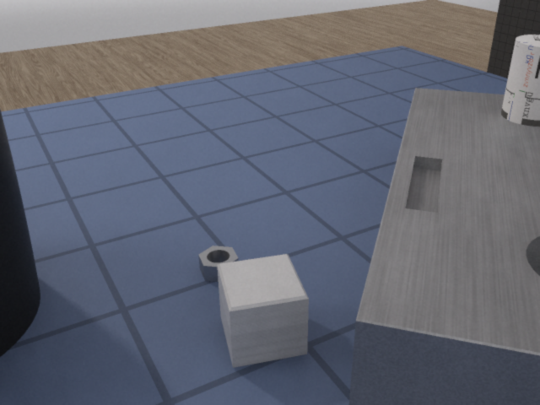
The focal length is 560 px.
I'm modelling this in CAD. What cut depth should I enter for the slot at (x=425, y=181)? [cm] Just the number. 0.5
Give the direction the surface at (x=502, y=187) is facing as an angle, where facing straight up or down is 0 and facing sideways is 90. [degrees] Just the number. 0
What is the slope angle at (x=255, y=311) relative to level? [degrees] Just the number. 89
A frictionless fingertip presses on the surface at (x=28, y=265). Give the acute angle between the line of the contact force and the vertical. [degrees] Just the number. 87
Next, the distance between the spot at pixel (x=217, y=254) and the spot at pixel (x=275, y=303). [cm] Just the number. 7.0
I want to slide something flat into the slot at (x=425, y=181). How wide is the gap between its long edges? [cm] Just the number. 1.2
